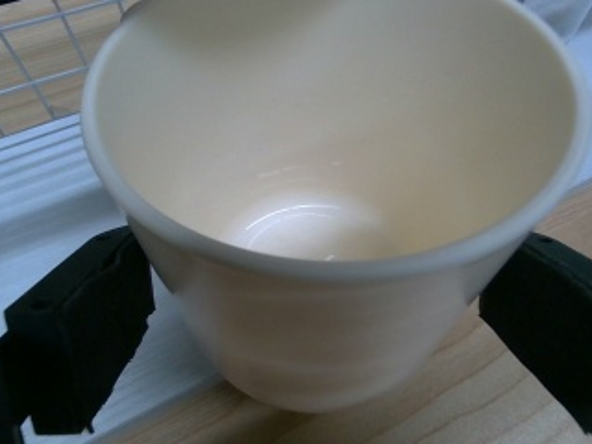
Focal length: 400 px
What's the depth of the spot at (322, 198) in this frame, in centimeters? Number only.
15.0

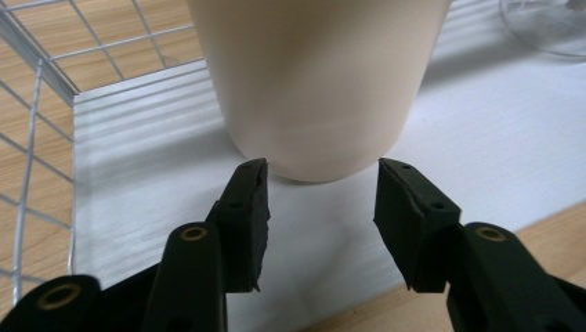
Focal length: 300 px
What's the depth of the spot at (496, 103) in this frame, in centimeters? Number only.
15.2

